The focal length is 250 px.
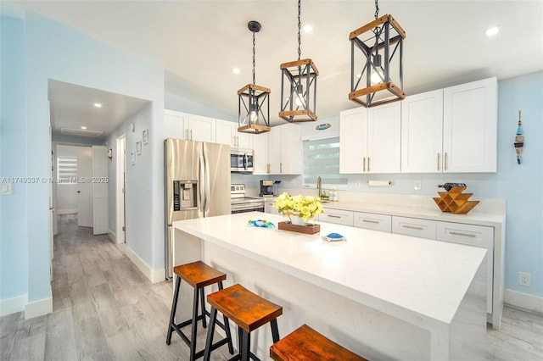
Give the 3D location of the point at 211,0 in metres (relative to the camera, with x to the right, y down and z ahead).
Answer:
(-0.52, -1.56, 2.14)

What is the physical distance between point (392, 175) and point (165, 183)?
10.1 feet

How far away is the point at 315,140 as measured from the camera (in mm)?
4445

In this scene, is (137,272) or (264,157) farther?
(264,157)

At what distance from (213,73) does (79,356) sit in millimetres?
3201

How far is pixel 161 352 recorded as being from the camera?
75.0 inches

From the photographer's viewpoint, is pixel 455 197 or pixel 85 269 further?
pixel 85 269

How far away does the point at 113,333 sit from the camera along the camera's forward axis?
2131mm

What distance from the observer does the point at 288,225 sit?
6.04 feet

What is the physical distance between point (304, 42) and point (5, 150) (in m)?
3.10

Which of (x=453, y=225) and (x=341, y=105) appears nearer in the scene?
(x=453, y=225)

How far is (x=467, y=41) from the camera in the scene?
2.14m

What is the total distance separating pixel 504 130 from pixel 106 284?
191 inches

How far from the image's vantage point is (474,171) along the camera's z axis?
2.53m

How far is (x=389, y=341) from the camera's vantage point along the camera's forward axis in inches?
42.4

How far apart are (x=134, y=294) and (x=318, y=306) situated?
244 cm

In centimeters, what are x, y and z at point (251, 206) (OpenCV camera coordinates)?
(-35, 45, 429)

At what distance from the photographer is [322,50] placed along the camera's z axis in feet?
8.36

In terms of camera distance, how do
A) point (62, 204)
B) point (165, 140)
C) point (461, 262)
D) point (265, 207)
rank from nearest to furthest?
point (461, 262) → point (165, 140) → point (265, 207) → point (62, 204)

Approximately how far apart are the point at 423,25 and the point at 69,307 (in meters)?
4.24

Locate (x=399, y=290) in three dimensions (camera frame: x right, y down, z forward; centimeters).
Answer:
(46, 40, 89)

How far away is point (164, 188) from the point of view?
129 inches

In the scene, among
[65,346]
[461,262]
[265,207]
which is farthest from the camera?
[265,207]
